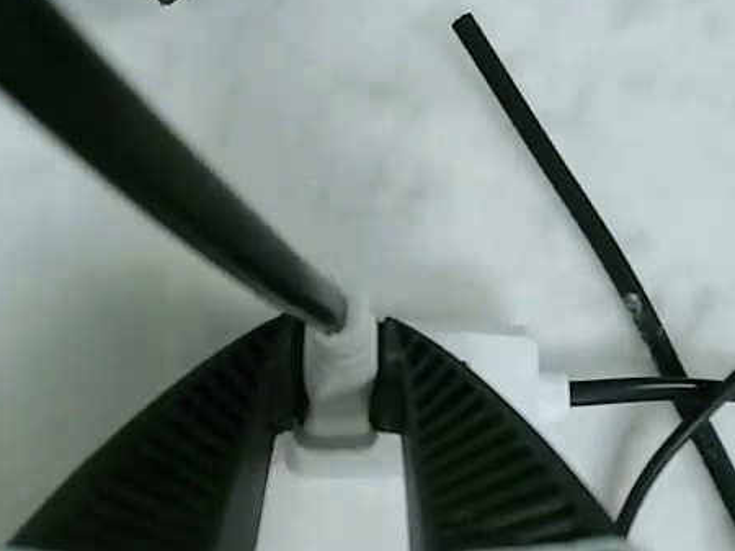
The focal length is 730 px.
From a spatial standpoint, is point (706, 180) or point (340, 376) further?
point (706, 180)

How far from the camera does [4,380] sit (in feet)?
0.476

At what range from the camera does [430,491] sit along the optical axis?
0.308ft

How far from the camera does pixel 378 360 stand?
12.9 centimetres

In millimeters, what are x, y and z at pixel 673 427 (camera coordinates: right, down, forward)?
(64, 32, 155)

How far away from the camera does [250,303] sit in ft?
0.494

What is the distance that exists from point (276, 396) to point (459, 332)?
0.139 ft

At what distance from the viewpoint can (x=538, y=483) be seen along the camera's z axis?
0.093 metres

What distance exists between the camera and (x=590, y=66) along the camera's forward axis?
0.163m

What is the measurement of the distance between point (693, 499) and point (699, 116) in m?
0.082

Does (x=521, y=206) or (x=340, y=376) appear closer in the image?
(x=340, y=376)

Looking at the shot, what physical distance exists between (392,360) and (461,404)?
0.061 ft

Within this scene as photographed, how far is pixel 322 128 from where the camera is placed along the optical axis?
0.156 metres

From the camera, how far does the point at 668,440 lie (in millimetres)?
149

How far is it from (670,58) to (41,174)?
0.453 feet

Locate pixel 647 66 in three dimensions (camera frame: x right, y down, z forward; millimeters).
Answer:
(63, -47, 164)

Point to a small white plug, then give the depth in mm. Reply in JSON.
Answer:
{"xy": [338, 386], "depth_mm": 127}
